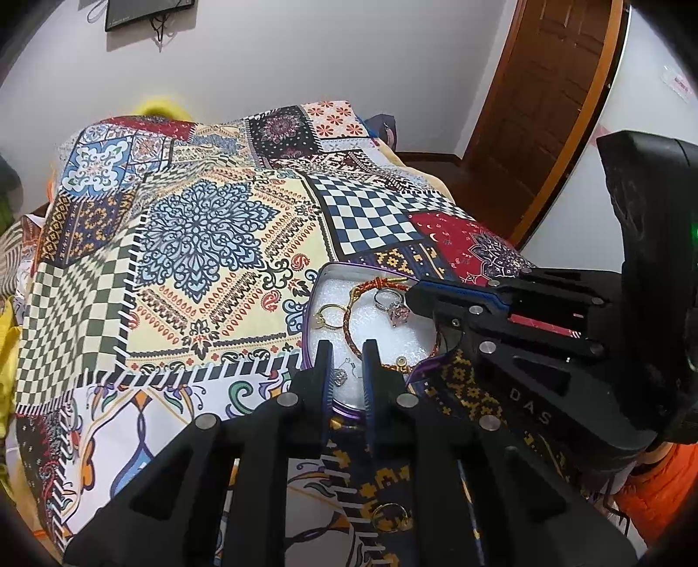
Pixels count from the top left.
Input: For this image, is the spot at pixel x=284, y=210 less than 0.36 meters away from the camera?
Options: No | Yes
Output: Yes
Input: For this image, is the spot at pixel x=282, y=261 less than 0.4 meters away from the camera?
Options: No | Yes
Output: Yes
Input: For this image, is the spot at pixel x=483, y=208 less than 3 meters away from the camera?
Options: Yes | No
Output: Yes
